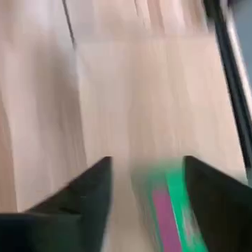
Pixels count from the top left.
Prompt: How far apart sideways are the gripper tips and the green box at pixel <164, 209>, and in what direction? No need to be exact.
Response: Right: 3 cm.

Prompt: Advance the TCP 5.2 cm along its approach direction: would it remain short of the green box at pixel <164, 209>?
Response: Yep.

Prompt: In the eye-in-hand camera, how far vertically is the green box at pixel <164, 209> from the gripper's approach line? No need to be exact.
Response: Down: 13 cm.

